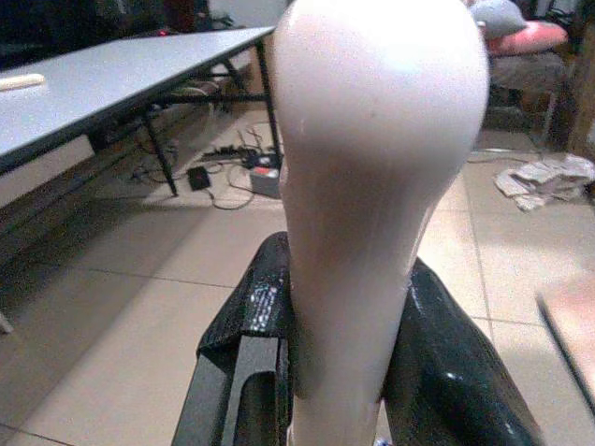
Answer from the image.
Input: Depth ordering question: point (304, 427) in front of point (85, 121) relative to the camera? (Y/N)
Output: Y
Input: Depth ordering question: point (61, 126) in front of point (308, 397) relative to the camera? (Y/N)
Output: N
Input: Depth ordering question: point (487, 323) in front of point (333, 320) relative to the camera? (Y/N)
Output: N
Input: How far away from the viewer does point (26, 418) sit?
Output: around 0.862 m
